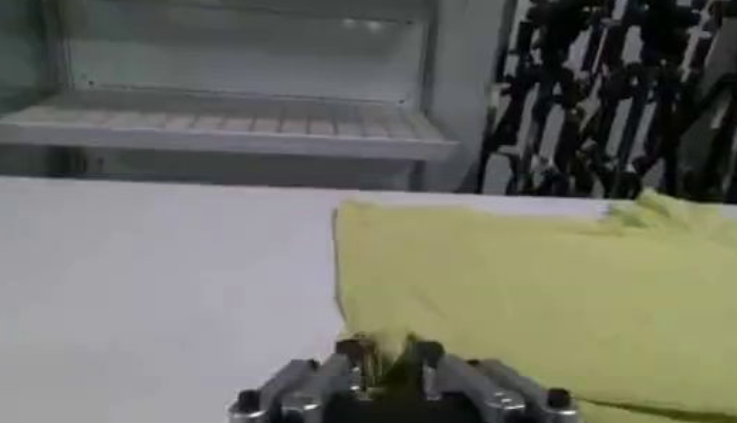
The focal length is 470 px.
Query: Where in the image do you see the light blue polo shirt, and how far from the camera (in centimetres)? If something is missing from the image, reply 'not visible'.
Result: not visible
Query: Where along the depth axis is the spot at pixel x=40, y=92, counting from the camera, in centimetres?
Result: roughly 108.6 cm
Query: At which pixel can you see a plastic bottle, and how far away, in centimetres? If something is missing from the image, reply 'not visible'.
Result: not visible
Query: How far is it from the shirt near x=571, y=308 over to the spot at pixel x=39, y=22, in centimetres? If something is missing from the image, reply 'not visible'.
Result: roughly 127.4 cm
